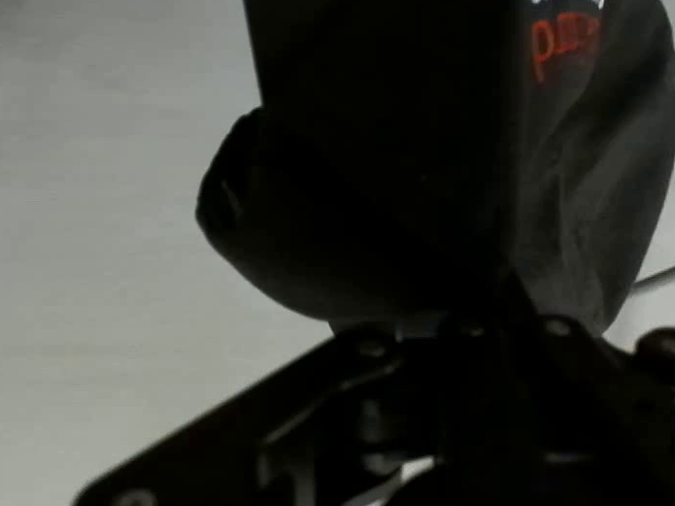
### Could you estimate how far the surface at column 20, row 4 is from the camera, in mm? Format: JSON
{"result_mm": 981}

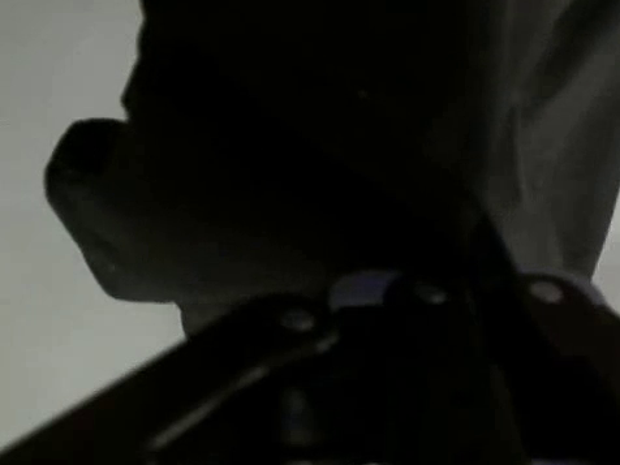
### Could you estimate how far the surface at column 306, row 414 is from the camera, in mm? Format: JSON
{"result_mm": 123}

